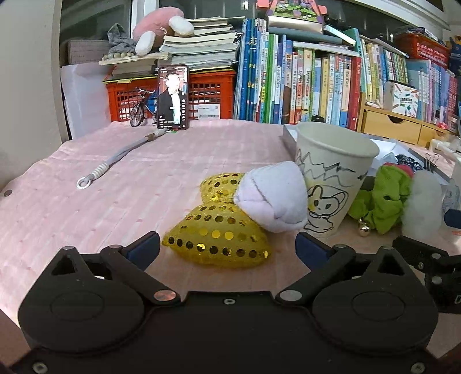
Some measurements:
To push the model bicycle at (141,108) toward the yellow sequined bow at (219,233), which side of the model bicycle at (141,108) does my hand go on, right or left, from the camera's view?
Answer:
left
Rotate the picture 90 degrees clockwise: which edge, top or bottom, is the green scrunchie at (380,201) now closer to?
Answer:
bottom
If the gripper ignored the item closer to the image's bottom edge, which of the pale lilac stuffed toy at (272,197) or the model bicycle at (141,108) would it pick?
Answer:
the model bicycle
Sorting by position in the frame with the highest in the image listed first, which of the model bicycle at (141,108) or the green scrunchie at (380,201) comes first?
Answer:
the model bicycle
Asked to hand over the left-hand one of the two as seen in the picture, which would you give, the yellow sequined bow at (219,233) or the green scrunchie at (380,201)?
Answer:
the yellow sequined bow
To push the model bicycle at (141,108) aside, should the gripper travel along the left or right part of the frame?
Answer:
left
